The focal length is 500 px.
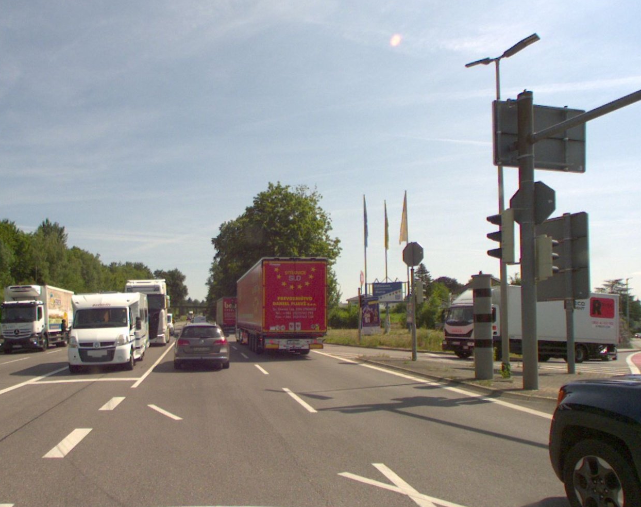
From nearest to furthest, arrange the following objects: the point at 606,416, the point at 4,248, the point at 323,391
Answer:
the point at 606,416 → the point at 323,391 → the point at 4,248

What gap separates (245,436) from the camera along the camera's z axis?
20.6 feet

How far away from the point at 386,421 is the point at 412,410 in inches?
45.4

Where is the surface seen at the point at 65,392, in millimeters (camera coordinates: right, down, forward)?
(-5547, 2973, 9800)

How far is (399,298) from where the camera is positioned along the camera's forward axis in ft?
140

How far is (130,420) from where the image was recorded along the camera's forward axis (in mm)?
7201

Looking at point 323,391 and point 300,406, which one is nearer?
point 300,406

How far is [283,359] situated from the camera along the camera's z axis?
1980 cm

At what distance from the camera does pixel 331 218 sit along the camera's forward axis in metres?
70.5

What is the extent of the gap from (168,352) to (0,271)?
3010 cm

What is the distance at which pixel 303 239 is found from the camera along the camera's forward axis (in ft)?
195

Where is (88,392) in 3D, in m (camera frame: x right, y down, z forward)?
(-5.11, 2.99, 10.01)

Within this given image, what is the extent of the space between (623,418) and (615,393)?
1.09ft

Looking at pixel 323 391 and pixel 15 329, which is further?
pixel 15 329

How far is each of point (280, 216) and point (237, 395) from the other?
48114 mm

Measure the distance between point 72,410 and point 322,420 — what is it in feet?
14.1

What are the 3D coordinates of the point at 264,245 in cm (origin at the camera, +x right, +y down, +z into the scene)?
(-679, -89, 5895)

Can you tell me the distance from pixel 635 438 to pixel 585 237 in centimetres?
1639

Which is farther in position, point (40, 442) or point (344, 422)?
point (344, 422)

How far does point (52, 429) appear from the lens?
6.25 meters

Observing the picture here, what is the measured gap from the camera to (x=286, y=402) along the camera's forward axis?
930 cm

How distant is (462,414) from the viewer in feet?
28.6

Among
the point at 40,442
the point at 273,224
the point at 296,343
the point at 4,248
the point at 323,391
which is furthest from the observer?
the point at 273,224
